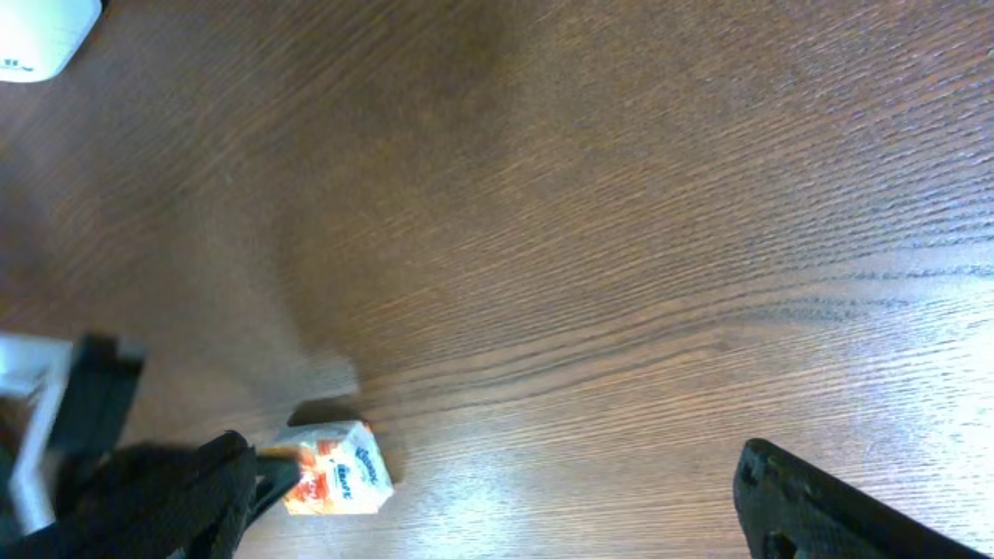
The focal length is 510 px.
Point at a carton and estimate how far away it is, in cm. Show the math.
Location: (331, 468)
Opposite edges: (323, 423), (331, 514)
Size in the image = sqrt((331 - 323)^2 + (514 - 423)^2) = 91 px
True size ≈ 5.3 cm
Distance = focal length * true size / size in the image = 510 * 5.3 / 91 = 29.7 cm
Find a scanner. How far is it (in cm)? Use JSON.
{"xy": [38, 36], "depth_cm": 26.3}
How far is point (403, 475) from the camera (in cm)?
30.4
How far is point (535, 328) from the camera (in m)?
0.24
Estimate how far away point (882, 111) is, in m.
0.16
